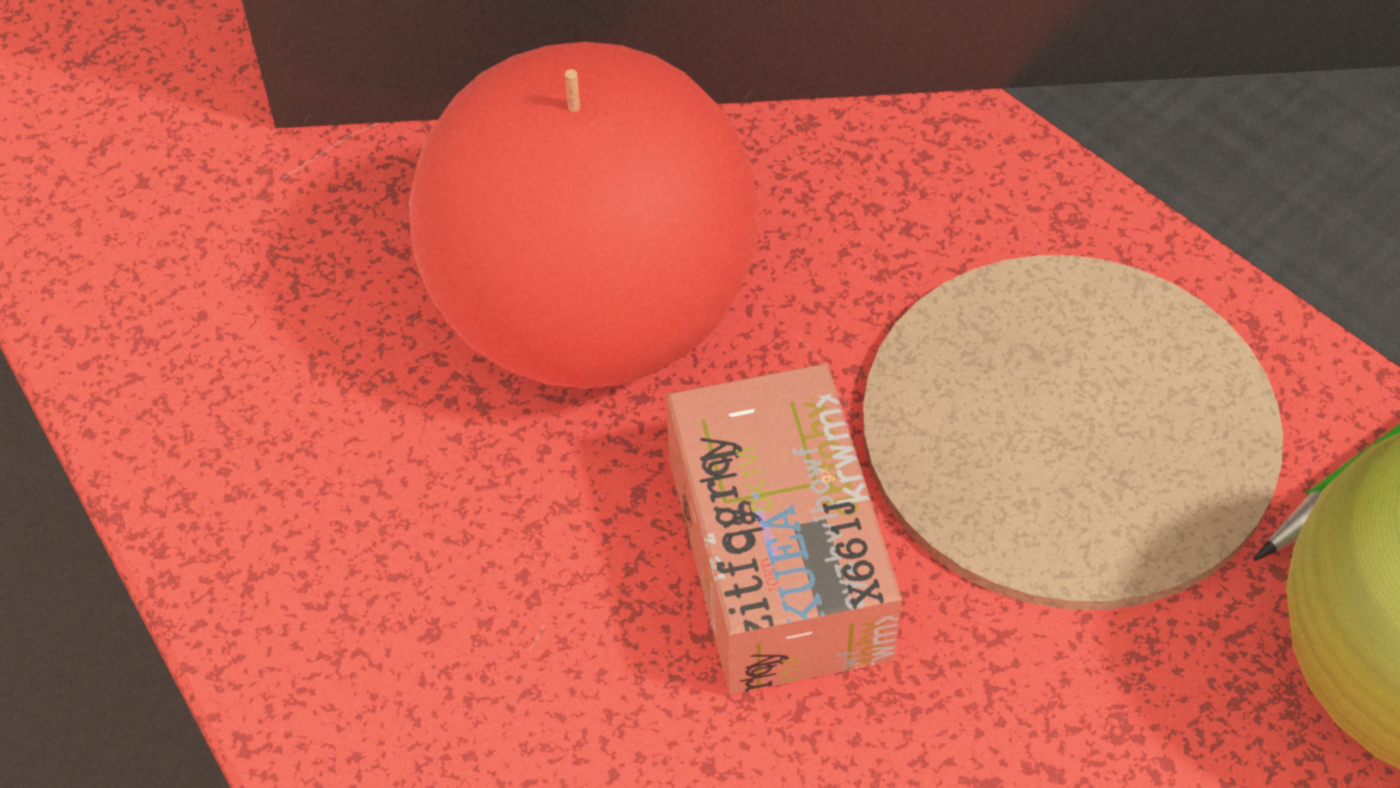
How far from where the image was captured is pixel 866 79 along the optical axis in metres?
0.55

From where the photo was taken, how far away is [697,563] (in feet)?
1.54

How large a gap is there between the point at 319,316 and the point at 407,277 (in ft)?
0.08

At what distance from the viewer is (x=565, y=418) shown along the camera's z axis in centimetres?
49.7

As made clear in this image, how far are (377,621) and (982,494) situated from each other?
0.14 m

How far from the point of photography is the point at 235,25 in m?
0.57

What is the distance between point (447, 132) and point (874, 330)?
0.371 feet

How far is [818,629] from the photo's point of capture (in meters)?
0.44

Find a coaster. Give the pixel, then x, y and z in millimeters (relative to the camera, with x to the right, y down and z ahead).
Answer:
(1072, 432), at (84, 9, 488)

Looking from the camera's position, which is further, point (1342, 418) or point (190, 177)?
point (190, 177)

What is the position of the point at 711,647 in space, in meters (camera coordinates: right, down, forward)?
(0.002, 0.054, 0.463)

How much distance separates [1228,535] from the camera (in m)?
0.47

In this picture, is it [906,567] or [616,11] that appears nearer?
[906,567]

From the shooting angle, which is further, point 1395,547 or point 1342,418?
point 1342,418

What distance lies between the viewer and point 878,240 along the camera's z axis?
0.53m

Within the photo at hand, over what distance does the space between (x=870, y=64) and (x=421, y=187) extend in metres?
0.13

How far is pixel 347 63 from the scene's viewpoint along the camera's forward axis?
0.53 m

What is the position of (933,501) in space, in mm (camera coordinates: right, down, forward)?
(52, 24, 478)
